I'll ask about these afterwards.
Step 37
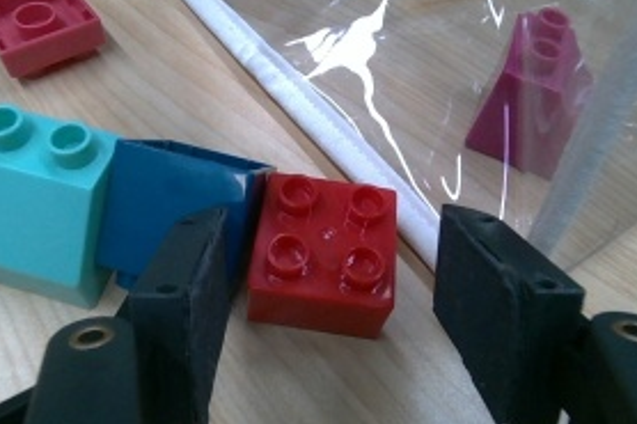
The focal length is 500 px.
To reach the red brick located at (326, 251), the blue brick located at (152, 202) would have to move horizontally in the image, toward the right.
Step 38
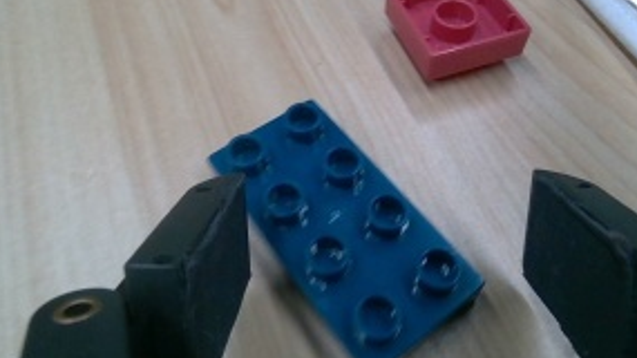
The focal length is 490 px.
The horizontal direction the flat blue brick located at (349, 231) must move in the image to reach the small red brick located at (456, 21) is right.
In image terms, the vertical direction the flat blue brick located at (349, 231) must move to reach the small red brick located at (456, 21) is up.
